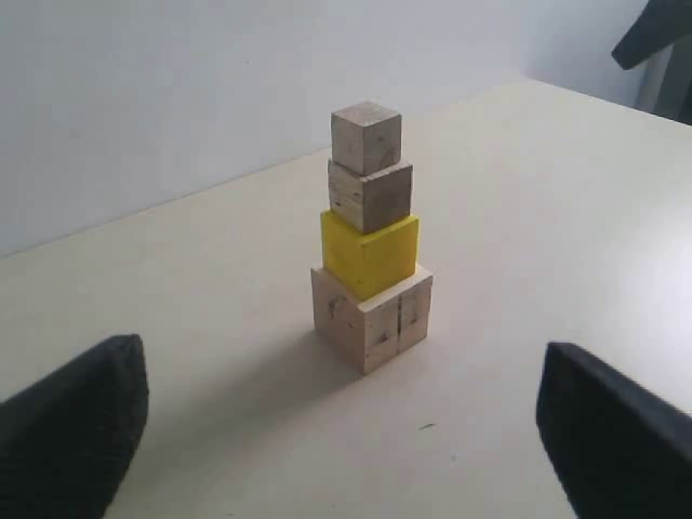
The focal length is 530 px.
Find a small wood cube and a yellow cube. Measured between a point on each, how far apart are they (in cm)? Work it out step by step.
Small wood cube: at (366, 129), depth ≈ 38.3 cm
Yellow cube: at (371, 262), depth ≈ 42.8 cm
Difference across the image ≈ 9.8 cm
Depth difference = 42.8 − 38.3 = 4.5 cm
Total distance = √(difference across the image² + depth difference²) = √(9.8² + 4.5²) = 10.8 cm
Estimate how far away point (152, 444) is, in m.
0.43
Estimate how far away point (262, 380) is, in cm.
47.9
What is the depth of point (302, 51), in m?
0.76
